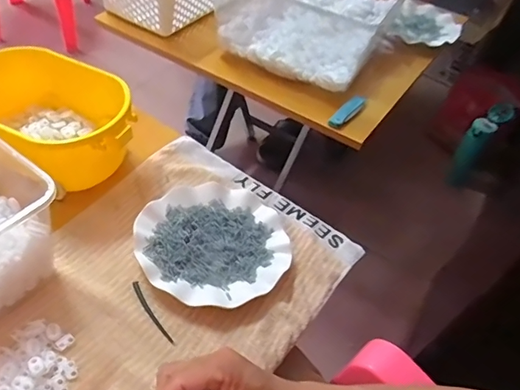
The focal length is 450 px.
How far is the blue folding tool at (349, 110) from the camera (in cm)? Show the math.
Edges: (330, 126), (364, 97)
Physical span parallel to the image plane ≈ 7.6 cm
Span in the image = sqrt((364 - 330)^2 + (126 - 97)^2) = 45 px
Depth = focal length * physical span / span in the image = 450 * 7.6 / 45 = 76.0 cm
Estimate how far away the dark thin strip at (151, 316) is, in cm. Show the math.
Edges: (133, 281), (172, 344)
Physical span parallel to the image plane ≈ 8.3 cm
Span in the image = sqrt((172 - 133)^2 + (344 - 281)^2) = 74 px
Depth = focal length * physical span / span in the image = 450 * 8.3 / 74 = 50.5 cm
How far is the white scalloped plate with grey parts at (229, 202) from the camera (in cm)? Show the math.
Edges: (133, 251), (292, 251)
Physical span parallel to the image plane ≈ 19.7 cm
Span in the image = 292 - 133 = 159 px
Depth = focal length * physical span / span in the image = 450 * 19.7 / 159 = 55.8 cm
